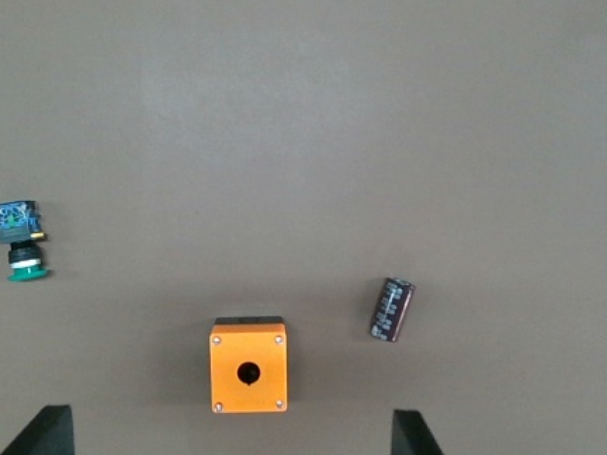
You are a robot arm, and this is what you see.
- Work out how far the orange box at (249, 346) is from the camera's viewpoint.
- About 515 millimetres from the camera.
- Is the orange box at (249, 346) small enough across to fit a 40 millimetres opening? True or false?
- false
